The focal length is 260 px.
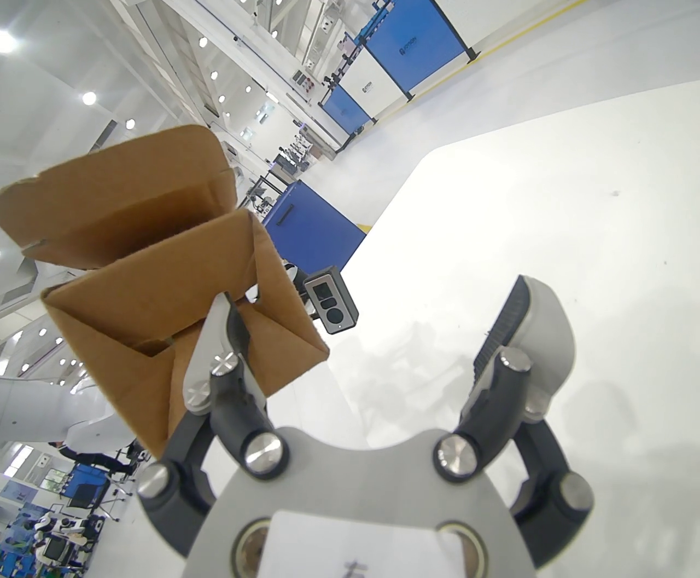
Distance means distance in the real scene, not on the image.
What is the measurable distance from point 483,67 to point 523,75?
3.309 ft

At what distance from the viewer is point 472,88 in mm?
2618

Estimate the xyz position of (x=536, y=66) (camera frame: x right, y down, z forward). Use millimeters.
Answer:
(1356, -1611, 1930)

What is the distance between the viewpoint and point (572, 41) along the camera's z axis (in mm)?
1741

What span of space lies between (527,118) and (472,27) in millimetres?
2190

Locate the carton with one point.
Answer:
[153, 261]

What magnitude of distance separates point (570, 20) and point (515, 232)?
291.8cm

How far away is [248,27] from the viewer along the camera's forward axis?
398.0 cm

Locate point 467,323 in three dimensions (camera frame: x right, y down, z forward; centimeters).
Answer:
(13.8, 6.0, 33.2)

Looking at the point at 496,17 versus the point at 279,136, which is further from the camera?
the point at 279,136

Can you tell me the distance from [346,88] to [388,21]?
5.633ft

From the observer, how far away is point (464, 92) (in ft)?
9.016

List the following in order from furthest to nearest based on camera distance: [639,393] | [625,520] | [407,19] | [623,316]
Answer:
[407,19] → [623,316] → [639,393] → [625,520]

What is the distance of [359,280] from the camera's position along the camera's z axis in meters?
0.608

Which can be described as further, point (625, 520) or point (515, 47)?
point (515, 47)

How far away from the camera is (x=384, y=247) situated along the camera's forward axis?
2.005 ft

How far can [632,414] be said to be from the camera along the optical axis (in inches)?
7.08

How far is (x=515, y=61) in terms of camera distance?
7.362 ft
